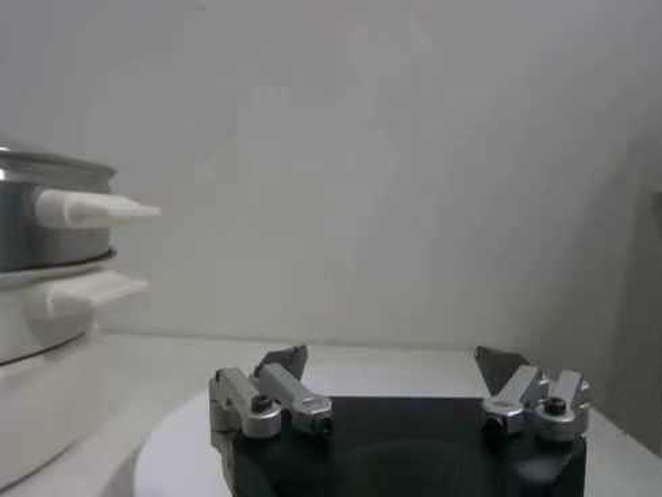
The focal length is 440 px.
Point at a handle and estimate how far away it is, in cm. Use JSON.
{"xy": [65, 210], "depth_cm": 27.4}
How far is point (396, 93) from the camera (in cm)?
65.0
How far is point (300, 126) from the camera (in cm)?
63.6
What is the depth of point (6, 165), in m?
0.259
